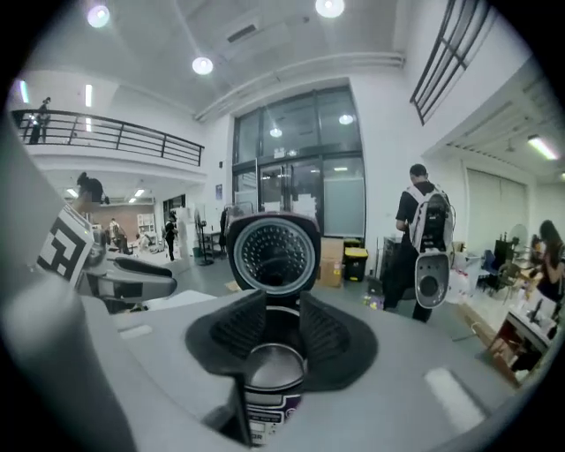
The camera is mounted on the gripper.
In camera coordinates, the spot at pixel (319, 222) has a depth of 290 cm.
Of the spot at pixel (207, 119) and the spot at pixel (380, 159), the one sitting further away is the spot at pixel (207, 119).
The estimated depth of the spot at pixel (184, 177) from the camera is 320 cm.
